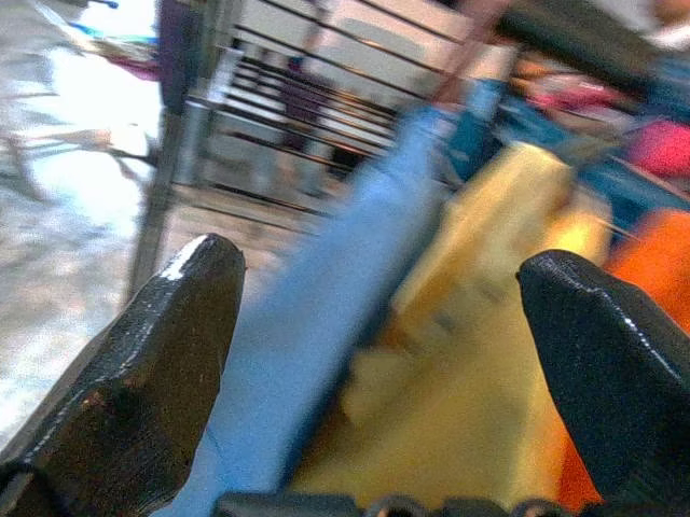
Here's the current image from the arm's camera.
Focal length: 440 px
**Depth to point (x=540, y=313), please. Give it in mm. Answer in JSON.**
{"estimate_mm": 95}

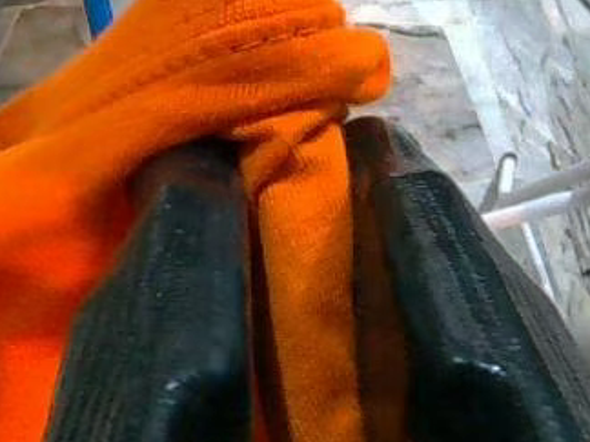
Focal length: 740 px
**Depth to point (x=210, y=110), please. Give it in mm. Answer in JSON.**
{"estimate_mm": 80}

